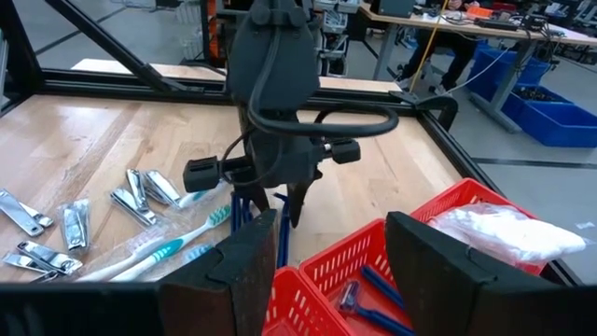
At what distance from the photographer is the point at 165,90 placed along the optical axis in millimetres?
539

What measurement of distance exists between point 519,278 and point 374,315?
0.241 metres

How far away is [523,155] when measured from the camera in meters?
2.195

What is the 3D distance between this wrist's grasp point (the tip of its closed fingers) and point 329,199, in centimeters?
29.3

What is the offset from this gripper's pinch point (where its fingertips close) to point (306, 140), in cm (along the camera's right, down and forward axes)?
(-0.6, -4.3, 14.1)

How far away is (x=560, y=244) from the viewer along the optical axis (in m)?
0.263

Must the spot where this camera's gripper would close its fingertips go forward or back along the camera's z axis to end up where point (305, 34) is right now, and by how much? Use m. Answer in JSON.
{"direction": "forward", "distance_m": 0.097}

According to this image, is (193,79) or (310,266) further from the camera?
(193,79)

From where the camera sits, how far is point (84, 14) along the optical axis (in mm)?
466

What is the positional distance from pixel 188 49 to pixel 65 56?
3.196 ft

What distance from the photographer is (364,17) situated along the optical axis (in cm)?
193.9

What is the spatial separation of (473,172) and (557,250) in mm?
216

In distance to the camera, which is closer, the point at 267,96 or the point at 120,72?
the point at 267,96

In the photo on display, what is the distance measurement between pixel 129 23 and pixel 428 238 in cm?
407.7

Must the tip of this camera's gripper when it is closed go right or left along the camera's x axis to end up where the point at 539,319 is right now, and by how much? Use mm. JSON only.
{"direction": "right", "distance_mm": 25}

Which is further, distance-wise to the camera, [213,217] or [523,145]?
[523,145]

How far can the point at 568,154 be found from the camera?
2.272 m

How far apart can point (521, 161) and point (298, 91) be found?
2.480 meters

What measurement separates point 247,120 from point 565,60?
200.15 inches

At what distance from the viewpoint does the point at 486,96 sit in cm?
280.5

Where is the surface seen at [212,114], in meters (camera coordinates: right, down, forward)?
(-0.156, -0.098, 0.537)

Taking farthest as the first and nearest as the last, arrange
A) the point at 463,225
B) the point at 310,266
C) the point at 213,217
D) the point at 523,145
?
the point at 523,145, the point at 213,217, the point at 463,225, the point at 310,266

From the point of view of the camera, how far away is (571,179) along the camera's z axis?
200.6cm

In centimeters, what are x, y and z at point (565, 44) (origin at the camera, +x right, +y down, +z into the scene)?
(178.3, -84.3, 203.1)

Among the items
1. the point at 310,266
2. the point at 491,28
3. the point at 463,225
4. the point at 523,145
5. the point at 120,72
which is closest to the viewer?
the point at 310,266

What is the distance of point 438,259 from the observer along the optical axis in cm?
7.1

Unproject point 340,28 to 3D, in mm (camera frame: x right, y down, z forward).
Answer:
(250, -891, 1912)
